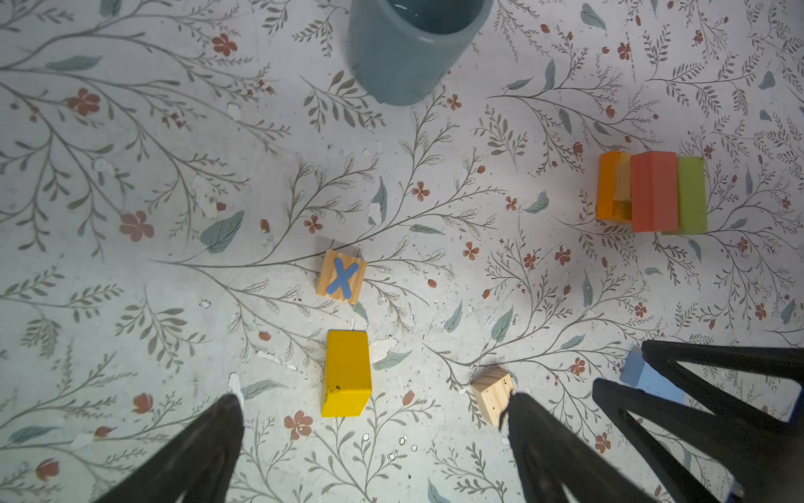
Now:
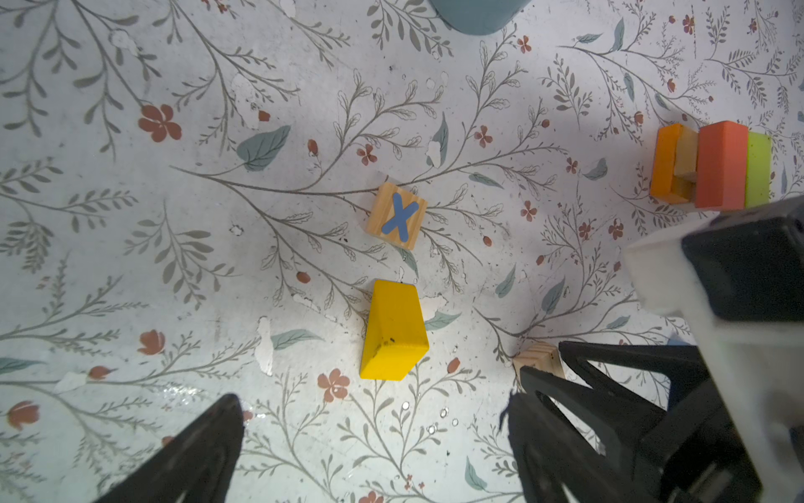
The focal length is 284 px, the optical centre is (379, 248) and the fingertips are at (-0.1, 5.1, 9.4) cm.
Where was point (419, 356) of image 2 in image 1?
[368, 395]
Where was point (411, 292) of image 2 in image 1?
[360, 339]
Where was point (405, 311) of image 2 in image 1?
[352, 358]
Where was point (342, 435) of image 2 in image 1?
[310, 467]
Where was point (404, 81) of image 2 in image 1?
[342, 155]
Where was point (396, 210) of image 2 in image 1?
[338, 272]
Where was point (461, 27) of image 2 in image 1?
[391, 99]
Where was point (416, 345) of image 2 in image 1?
[358, 390]
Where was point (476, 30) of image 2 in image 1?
[405, 99]
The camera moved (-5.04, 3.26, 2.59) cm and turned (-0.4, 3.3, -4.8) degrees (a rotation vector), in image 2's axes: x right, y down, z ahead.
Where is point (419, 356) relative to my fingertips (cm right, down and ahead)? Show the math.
In image 1: (368, 395)
Lens distortion: small
Corrected for the turn = (368, 395) rotated by (0.4, -3.3, 4.8) degrees = (339, 391)
Disparity in x = 339 - 419 = -80 px
Pixels from centre = 339 - 379 = -40 px
Depth = (focal length * move right - pixels from centre * move ahead) / disparity = (284 * (-5.04) - (-40) * 2.59) / (-80) = (-1431.36 - (-103.6)) / (-80) = -1327.76 / (-80) = 16.6 cm
Right of the camera ≈ 2.4 cm
Down from the camera ≈ 5.9 cm
From the fingertips = (right, down, depth) - fingertips = (2.4, 5.9, 16.6) - (-0.1, 5.1, 9.4) = (2.5, 0.8, 7.2) cm
Would the fingertips close on that exact spot? no
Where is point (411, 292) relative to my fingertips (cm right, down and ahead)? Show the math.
In image 1: (360, 339)
Lens distortion: small
Corrected for the turn = (360, 339) rotated by (0.4, -3.3, 4.8) degrees = (336, 335)
Disparity in x = 336 - 411 = -75 px
Pixels from centre = 336 - 379 = -43 px
Depth = (focal length * move right - pixels from centre * move ahead) / disparity = (284 * (-5.04) - (-43) * 2.59) / (-75) = (-1431.36 - (-111.37)) / (-75) = -1319.99 / (-75) = 17.6 cm
Right of the camera = (x - centre x) * depth / focal length = (411 - 379) * 17.6 / 284 = 2.0 cm
Down from the camera = (y - centre y) * depth / focal length = (292 - 248) * 17.6 / 284 = 2.7 cm
From the fingertips = (right, down, depth) - fingertips = (2.0, 2.7, 17.6) - (-0.1, 5.1, 9.4) = (2.1, -2.4, 8.2) cm
Would the fingertips close on that exact spot? no
